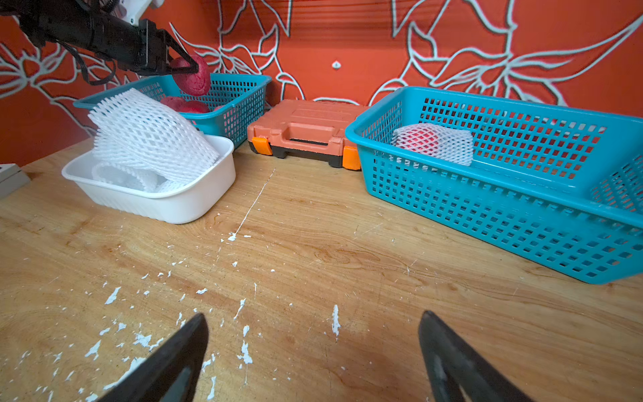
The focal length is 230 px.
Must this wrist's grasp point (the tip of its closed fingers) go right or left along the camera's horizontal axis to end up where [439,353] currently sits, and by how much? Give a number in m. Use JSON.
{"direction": "right", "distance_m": 0.045}

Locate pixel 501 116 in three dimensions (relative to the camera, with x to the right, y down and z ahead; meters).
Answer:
(0.323, -0.128, 0.387)

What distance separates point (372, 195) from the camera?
0.370 m

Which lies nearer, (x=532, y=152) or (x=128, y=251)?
(x=128, y=251)

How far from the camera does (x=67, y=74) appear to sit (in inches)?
22.34

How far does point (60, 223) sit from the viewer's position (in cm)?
35.0

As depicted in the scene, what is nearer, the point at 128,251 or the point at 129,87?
the point at 128,251

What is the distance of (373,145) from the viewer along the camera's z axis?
28.8 centimetres

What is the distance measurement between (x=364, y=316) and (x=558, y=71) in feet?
1.697

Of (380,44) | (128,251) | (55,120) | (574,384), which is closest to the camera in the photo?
(574,384)

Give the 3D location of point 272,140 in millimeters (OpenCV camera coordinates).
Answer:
(-85, -102, 450)

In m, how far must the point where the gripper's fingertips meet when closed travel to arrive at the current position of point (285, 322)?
0.155

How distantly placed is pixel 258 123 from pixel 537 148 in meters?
0.508

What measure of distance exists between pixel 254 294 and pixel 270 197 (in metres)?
0.164

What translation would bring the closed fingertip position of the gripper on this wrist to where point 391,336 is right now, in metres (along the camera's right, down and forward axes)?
(0.074, 0.076, 0.122)

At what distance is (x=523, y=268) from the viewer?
26.7 centimetres

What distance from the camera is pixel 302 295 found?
25.2 centimetres

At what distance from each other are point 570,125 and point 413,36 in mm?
293

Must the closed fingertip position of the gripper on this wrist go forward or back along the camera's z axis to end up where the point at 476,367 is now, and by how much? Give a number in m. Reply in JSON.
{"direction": "back", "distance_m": 0.030}

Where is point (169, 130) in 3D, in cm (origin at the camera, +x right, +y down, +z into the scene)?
(-19.0, -8.0, 29.5)

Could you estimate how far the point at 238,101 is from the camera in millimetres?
432

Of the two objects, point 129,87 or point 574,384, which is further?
point 129,87

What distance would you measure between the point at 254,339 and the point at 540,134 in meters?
0.503

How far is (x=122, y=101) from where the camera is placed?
28.4 cm

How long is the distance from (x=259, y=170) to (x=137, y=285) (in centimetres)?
25.3

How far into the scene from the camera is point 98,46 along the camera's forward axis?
13.23 inches

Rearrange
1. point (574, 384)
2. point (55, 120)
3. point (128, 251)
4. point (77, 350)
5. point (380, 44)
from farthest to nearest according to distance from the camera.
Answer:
point (55, 120)
point (380, 44)
point (128, 251)
point (77, 350)
point (574, 384)
